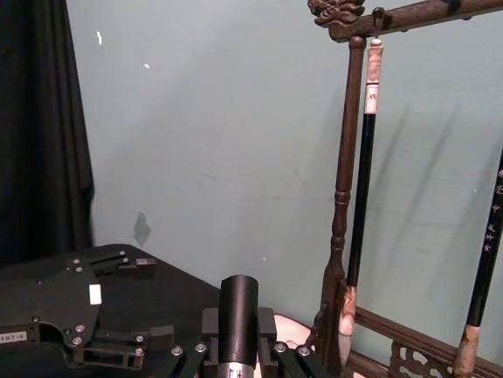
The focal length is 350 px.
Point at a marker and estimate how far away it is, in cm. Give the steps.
Position in the image: (238, 331)
Edge pixels: (218, 334), (258, 335)
Size in the image = √((258 - 218)² + (335 - 334)²) = 40 px
Physical size ≈ 1.8 cm
Distance = focal length × physical size / size in the image = 350 × 1.8 / 40 = 15.8 cm
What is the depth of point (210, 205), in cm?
55.8
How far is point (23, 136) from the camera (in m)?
0.769
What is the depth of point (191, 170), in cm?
57.5
